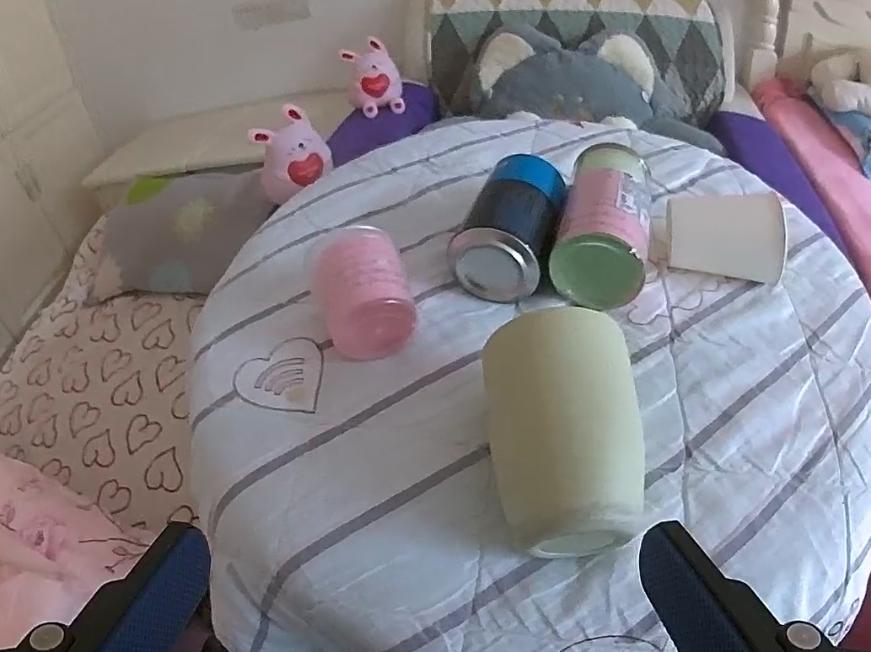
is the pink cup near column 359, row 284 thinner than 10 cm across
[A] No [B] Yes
B
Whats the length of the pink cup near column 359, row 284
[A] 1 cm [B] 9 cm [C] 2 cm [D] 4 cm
B
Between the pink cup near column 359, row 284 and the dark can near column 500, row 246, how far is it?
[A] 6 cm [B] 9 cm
B
